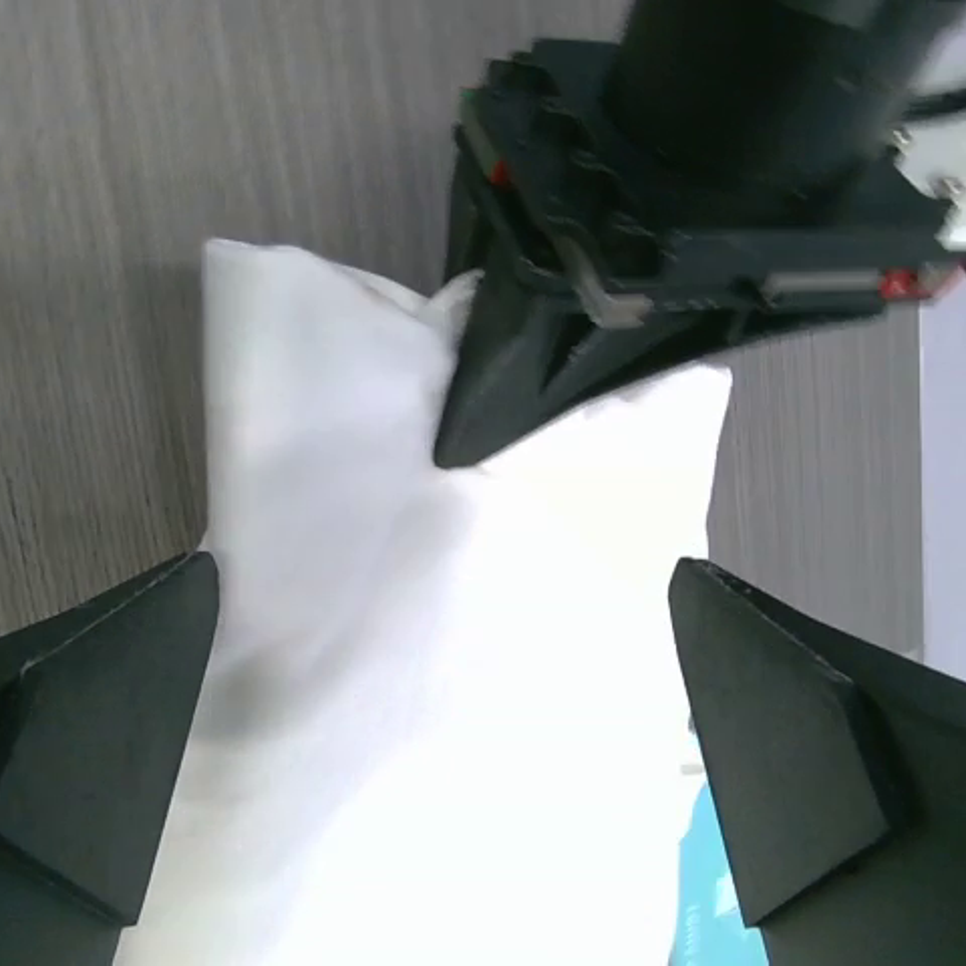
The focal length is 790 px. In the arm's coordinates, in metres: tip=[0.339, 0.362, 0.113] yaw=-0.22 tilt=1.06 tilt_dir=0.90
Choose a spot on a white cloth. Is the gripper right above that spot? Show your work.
White cloth: at (431, 775)
Going straight down, the gripper lands at: (291, 557)
Gap right in the picture: about 0.045 m
Gap up in the picture: about -0.064 m
Picture right, in the arm's axes = (cos(yaw), sin(yaw)) = (cos(-0.22), sin(-0.22)) = (0.976, -0.218)
Picture up, in the arm's axes = (-sin(yaw), cos(yaw)) = (0.218, 0.976)
Move = gap right * picture right + gap up * picture up = 0.045 * (0.976, -0.218) + (-0.064) * (0.218, 0.976) = (0.030, -0.072) m
New position = tip + move = (0.339, 0.362) + (0.030, -0.072) = (0.369, 0.290) m
Length of the move = sqrt(0.030^2 + (-0.072)^2) = 0.078 m
Lined up (within 0.02 m)? 0.078 >= 0.02, so no
